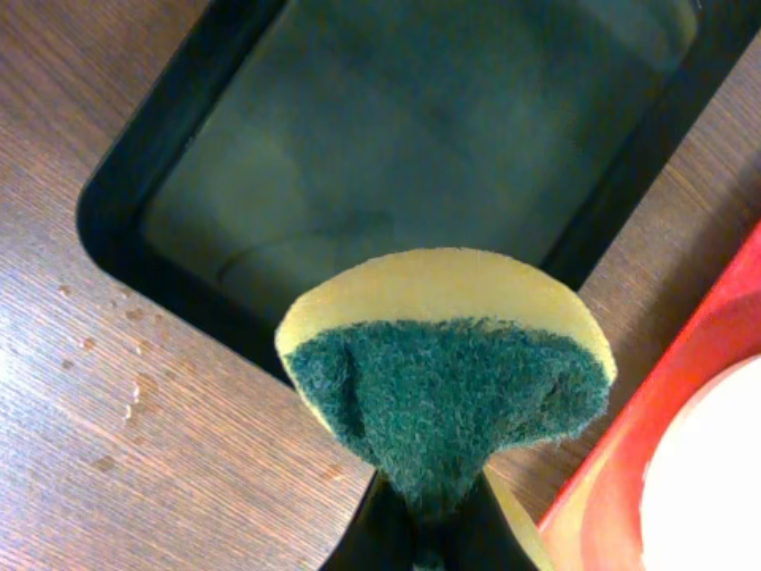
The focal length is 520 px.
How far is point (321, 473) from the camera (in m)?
0.261
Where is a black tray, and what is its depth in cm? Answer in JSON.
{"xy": [424, 124], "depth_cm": 25.0}
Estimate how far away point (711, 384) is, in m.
0.278
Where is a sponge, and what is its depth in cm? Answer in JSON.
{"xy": [444, 354], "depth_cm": 6.9}
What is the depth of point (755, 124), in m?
0.274
